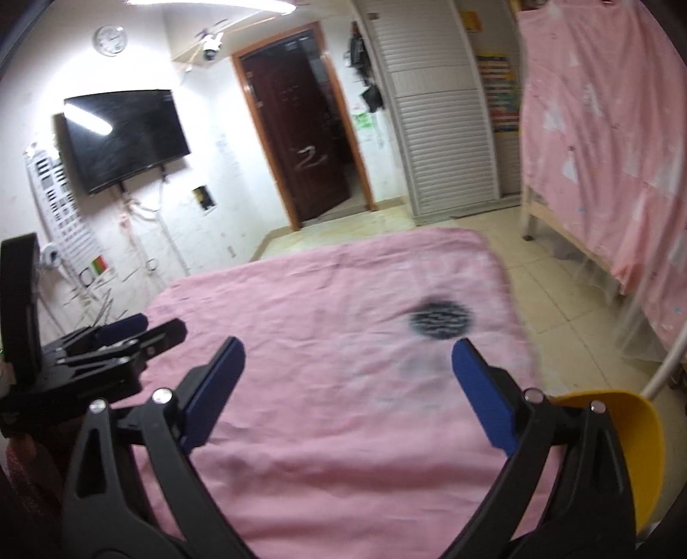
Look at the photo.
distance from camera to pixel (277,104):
88.1 in
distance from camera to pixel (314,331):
9.7 in
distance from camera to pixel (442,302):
8.9 in
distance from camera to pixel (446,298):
9.0 in
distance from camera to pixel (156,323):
13.7 in
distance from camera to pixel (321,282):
12.2 in
